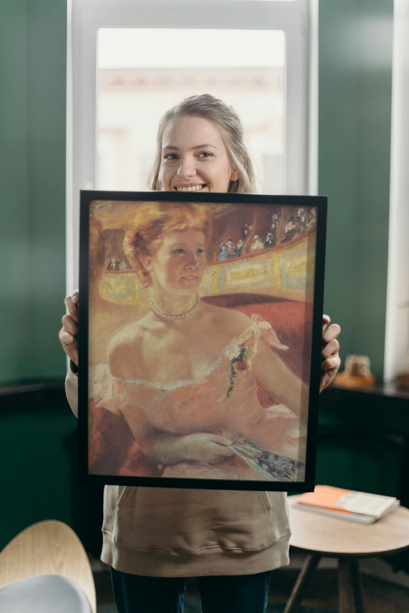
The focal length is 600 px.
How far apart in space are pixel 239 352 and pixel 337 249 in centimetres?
178

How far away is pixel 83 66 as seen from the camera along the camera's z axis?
2617 millimetres

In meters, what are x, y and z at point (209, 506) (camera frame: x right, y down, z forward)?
(0.01, 0.36, 1.08)

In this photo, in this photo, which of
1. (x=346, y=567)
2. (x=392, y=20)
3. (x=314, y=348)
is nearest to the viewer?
(x=314, y=348)

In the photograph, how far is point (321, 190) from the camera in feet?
8.58

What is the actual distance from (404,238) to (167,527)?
197 centimetres

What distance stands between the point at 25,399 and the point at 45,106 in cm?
125

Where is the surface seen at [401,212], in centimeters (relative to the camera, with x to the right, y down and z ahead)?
(87, -41, 263)

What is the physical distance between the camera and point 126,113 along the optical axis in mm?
2688

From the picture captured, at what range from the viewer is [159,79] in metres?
2.66

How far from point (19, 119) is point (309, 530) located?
1.98 meters

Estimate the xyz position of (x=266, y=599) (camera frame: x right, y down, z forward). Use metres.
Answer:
(0.12, 0.56, 1.13)

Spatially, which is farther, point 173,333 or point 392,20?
point 392,20

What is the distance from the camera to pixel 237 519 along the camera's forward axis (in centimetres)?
107

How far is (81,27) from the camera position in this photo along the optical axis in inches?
102

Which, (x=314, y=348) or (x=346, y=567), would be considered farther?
(x=346, y=567)

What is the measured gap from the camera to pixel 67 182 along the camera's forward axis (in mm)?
2598

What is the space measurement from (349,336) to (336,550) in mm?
1210

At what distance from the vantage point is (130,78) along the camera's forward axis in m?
2.66

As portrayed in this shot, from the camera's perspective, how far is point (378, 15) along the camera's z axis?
2.54 metres

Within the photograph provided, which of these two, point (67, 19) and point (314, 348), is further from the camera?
point (67, 19)

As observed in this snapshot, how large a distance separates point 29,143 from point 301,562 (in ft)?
7.13

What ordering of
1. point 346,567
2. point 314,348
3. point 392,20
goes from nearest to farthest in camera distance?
point 314,348, point 346,567, point 392,20
